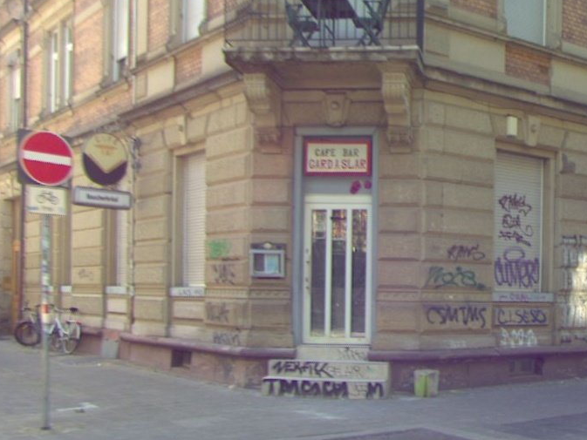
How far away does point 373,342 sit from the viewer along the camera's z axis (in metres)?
12.8

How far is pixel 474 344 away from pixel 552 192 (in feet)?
10.2

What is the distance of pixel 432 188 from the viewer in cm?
1279

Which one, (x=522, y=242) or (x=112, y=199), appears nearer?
(x=522, y=242)

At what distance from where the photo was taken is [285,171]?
13.3 m

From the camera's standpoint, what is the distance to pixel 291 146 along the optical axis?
1332 centimetres

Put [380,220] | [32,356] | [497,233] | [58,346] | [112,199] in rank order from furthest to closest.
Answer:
[58,346] > [32,356] > [112,199] > [497,233] > [380,220]

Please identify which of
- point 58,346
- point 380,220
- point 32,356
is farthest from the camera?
point 58,346

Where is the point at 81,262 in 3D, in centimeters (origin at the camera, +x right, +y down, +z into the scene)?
(-457, 94, 2021)

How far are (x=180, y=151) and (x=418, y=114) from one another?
189 inches

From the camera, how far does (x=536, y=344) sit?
13904 mm

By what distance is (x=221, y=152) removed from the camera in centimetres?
1420

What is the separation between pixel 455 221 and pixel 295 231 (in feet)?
8.00

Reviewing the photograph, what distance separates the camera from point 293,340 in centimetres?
1313

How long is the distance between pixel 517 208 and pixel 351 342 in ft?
11.9

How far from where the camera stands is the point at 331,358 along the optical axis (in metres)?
12.8

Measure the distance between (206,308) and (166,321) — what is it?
69.8 inches

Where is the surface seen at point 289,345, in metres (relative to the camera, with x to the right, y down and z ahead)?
(-0.05, 1.81, 13.06)

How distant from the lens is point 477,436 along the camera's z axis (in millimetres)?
8872

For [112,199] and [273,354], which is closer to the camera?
[273,354]

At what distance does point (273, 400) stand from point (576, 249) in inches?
240

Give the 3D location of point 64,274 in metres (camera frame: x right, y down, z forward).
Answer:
(-5.32, 1.31, 21.82)

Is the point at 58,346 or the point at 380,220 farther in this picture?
the point at 58,346
